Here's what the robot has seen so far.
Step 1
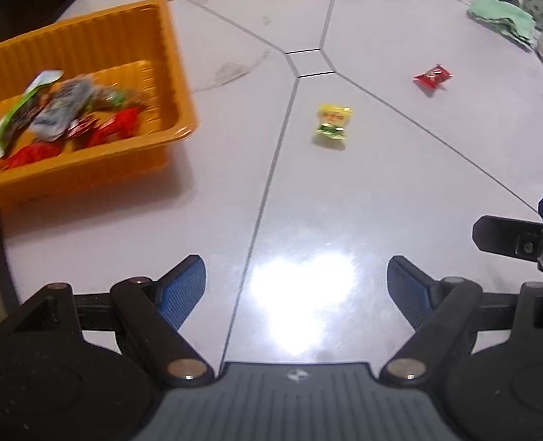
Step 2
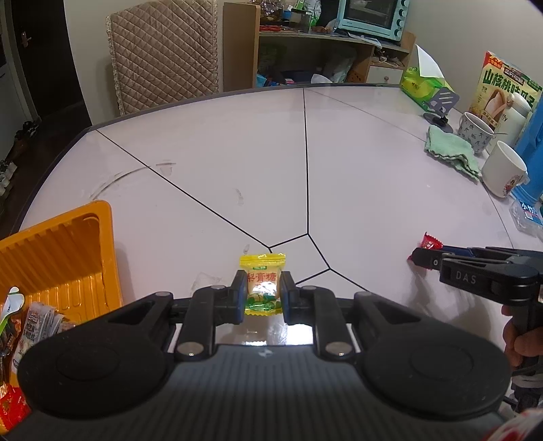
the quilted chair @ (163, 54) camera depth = 78 cm
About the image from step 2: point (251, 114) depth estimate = 41 cm
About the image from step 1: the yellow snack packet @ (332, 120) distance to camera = 34 cm
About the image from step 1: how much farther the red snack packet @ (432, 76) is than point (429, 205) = 6 cm
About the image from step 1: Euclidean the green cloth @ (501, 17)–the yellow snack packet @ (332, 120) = 41 cm
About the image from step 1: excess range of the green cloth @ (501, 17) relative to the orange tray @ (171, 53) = 16 cm
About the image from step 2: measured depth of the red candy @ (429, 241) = 24 cm
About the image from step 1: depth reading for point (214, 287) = 28 cm
